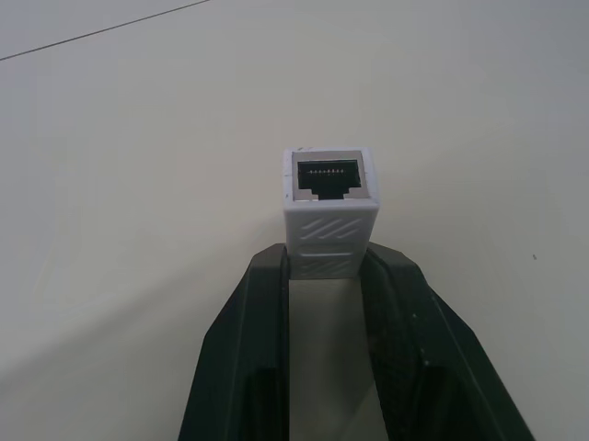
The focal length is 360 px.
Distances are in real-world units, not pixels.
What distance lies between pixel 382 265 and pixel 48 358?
8.9 centimetres

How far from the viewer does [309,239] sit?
0.084 m

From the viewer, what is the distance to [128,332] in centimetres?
9.7

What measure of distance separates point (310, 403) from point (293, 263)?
0.034 meters

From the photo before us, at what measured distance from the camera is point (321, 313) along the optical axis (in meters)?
0.097

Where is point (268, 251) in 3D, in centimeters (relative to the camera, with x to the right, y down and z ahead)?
(-0.6, 0.7, 9.0)

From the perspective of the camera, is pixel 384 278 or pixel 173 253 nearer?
pixel 384 278

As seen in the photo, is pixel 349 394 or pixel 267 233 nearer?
pixel 349 394

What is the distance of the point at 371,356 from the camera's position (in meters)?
0.086

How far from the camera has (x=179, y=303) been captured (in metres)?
0.100

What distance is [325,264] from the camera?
0.093 metres

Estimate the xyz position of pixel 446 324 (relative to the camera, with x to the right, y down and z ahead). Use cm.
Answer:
(2.7, 1.8, 6.4)

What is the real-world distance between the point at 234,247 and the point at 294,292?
23 mm

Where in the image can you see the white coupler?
[329, 197]

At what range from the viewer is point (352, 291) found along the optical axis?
0.099m

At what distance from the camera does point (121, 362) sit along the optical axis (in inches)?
3.65
